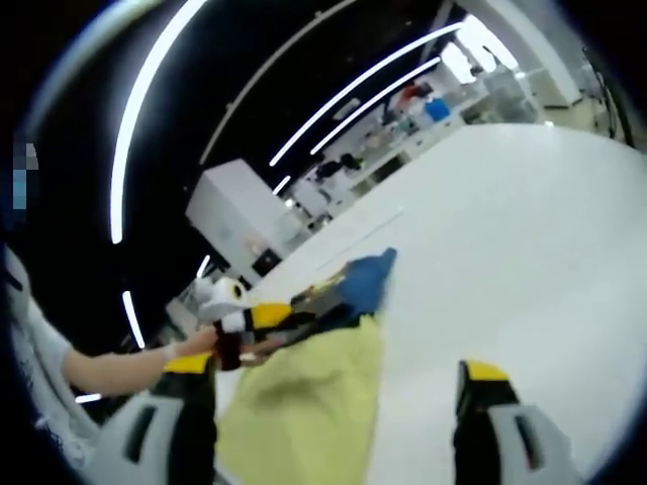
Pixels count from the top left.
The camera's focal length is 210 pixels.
The estimated depth of point (215, 236) from the camera is 312 cm.
Point (368, 277) appears at a camera distance of 34 cm.
From where the picture was taken, point (246, 261) is about 319 cm away.
The camera is separated from point (465, 124) by 159 cm.
